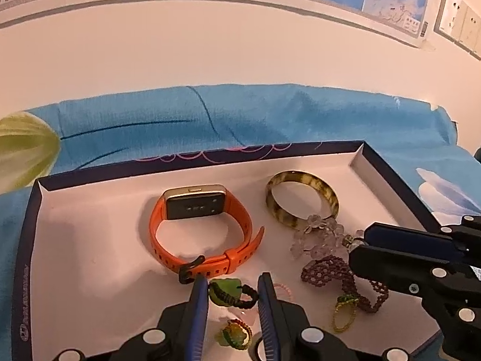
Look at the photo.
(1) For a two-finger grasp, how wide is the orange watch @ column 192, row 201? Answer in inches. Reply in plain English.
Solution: To grasp the orange watch @ column 192, row 201, the gripper must open about 2.7 inches.
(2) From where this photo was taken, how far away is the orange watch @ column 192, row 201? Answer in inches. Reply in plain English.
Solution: The estimated depth of the orange watch @ column 192, row 201 from the camera is 7.4 inches.
